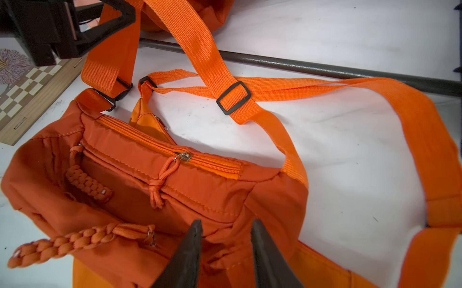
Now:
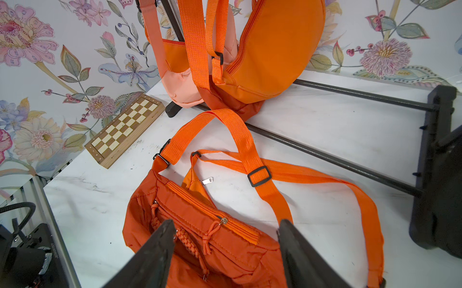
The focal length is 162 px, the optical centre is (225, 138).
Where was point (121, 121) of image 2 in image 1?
[29, 78]
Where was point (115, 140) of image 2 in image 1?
[18, 103]
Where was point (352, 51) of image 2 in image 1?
out of view
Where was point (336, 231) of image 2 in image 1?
[347, 172]
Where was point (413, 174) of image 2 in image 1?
[455, 71]
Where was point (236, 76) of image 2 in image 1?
out of view
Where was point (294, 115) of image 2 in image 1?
[272, 29]
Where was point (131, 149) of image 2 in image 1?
[47, 114]
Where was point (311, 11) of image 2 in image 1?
out of view
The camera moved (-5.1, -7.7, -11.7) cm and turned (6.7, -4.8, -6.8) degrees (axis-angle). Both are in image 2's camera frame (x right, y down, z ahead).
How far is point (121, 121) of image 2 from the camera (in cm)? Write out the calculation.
In image 1: (29, 78)
Lens distortion: small, but non-square pixels can throw off triangulation
Estimated depth ≈ 52.1 cm
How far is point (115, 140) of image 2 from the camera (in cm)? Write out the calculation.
In image 1: (18, 103)
Lens distortion: small
Without the rotation = (18, 103) rotated by (-6.7, 4.8, 6.8) degrees = (58, 104)
Parallax in x = 58 − 115 = -57 px
Pixels from centre = 58 − 225 = -167 px
Depth = (focal length × move right − pixels from centre × move ahead) ÷ parallax = (162 × (-5.1) − (-167) × (-11.7)) ÷ (-57) = (-826.2 − 1953.9) ÷ (-57) = -2780.1 ÷ (-57) = 48.8 cm
